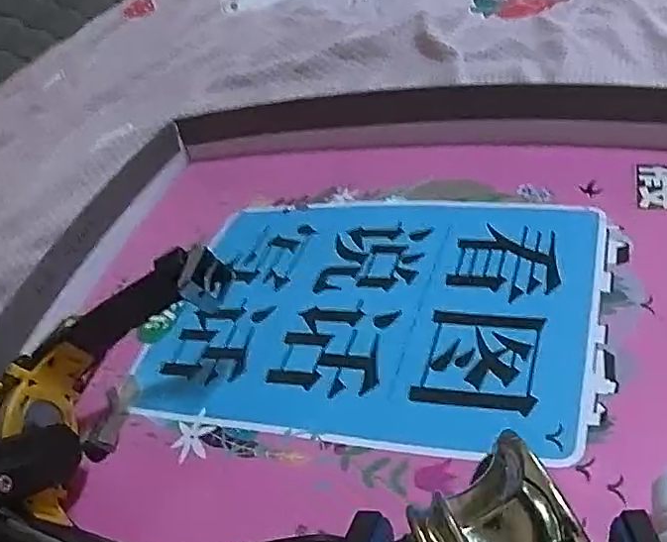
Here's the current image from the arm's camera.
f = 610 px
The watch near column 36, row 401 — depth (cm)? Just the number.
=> 18.5
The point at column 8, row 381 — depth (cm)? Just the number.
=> 18.2
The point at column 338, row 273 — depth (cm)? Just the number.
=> 23.2
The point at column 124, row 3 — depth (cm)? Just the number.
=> 72.2
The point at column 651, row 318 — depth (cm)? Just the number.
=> 17.2
